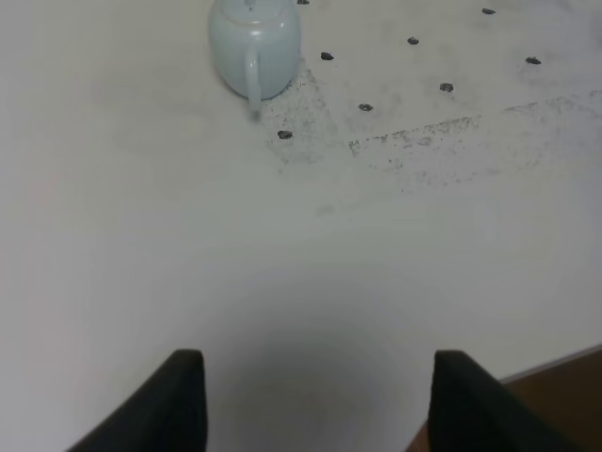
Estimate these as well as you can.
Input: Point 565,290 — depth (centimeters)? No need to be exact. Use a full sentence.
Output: Measured from the camera, point 565,290 is 37 cm away.
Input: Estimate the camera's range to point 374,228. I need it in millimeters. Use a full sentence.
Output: The estimated depth of point 374,228 from the camera is 399 mm.
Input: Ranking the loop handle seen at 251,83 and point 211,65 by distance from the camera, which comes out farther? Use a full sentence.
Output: Between the loop handle seen at 251,83 and point 211,65, the one lying at greater depth is point 211,65.
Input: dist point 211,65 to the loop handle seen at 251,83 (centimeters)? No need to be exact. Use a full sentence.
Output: Measured in 3D, the distance from point 211,65 to the loop handle seen at 251,83 is 9 cm.
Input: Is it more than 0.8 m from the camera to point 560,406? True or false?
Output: False.
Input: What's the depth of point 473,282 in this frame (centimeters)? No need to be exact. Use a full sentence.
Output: From the lens, point 473,282 is about 38 cm away.
